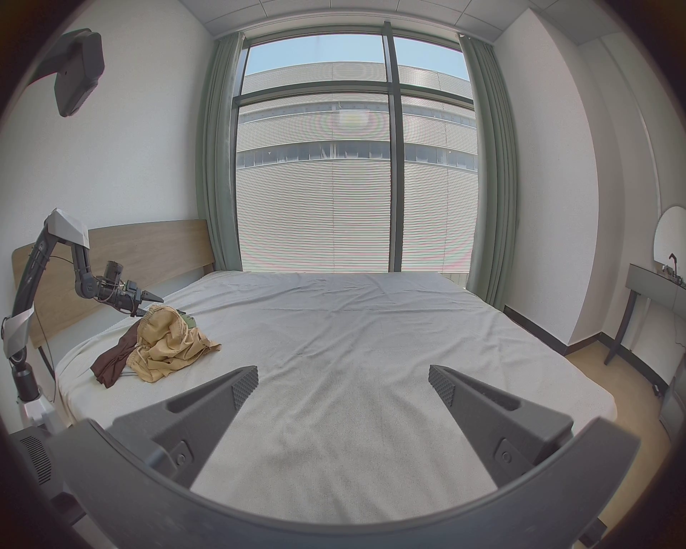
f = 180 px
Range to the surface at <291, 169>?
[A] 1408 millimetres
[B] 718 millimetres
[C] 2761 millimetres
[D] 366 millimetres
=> A
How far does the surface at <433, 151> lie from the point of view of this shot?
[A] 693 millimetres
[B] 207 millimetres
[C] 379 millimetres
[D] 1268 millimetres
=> D
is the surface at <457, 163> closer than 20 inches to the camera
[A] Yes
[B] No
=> B
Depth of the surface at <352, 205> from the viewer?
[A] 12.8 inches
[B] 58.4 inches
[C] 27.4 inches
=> B
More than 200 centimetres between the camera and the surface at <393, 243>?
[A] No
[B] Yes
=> A
